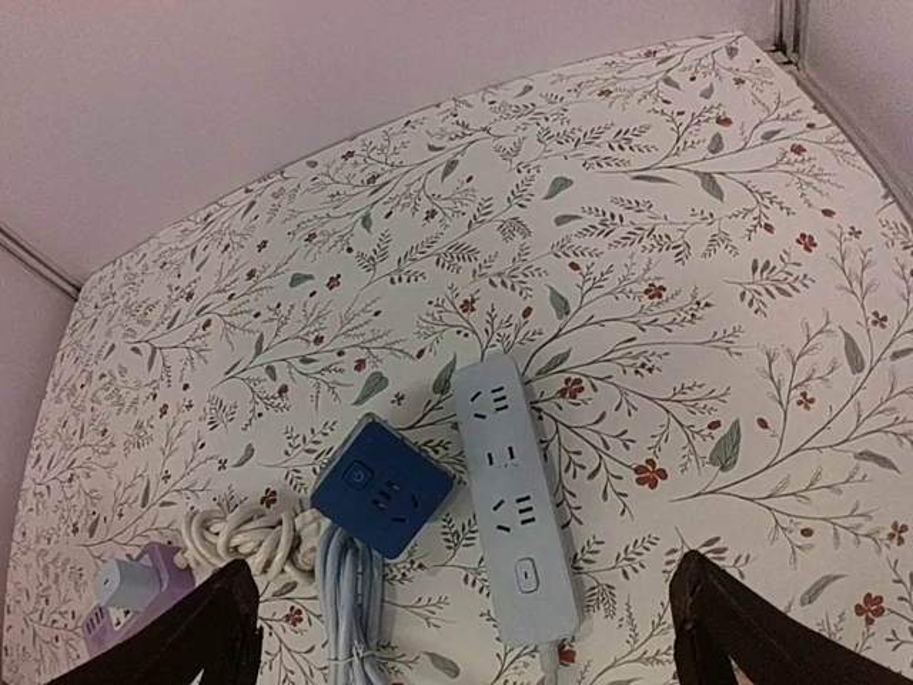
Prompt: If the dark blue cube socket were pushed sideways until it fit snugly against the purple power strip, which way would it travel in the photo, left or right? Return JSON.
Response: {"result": "left"}

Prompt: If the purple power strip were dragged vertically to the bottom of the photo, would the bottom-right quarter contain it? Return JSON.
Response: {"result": "no"}

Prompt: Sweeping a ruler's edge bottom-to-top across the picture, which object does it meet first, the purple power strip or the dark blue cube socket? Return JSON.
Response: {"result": "the purple power strip"}

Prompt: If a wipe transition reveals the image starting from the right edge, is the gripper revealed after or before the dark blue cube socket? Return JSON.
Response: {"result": "before"}

